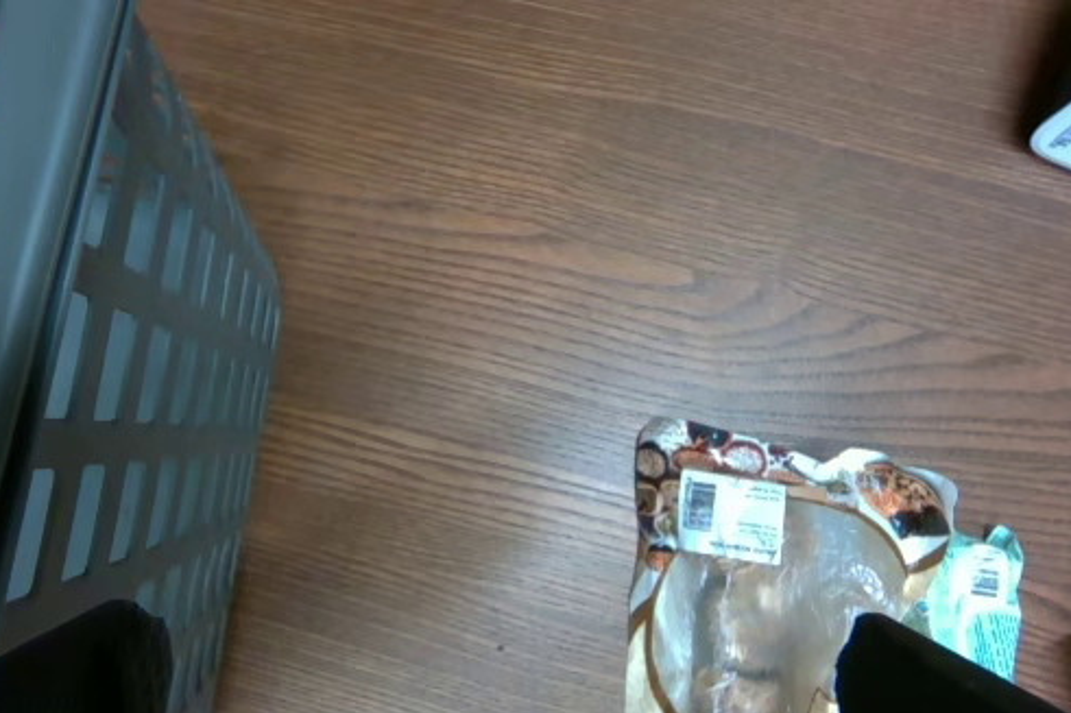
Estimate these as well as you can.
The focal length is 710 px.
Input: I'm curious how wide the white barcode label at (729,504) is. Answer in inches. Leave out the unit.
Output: 1.9
